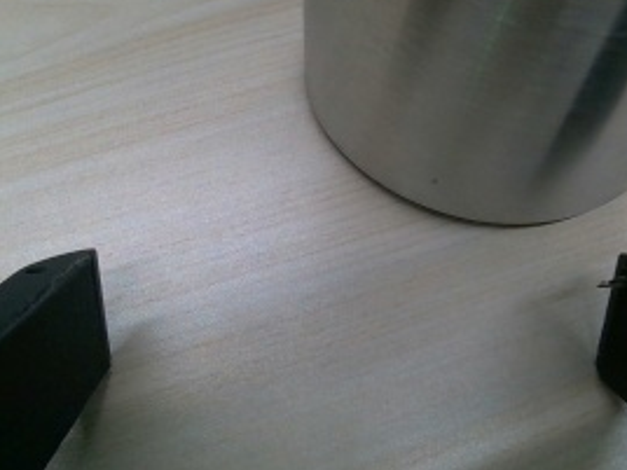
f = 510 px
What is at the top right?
It is a silver, cylindrical metal object, of which only the lower part is visible.
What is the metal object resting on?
The metal object is resting on a light wood-grain surface.
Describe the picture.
A shiny silver metal object with a rounded base stands on a pale wood-grain surface, with black gripper fingers at the left and right edges.
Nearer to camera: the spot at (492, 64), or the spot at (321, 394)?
spot at (492, 64)
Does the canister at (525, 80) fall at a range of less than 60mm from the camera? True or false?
false
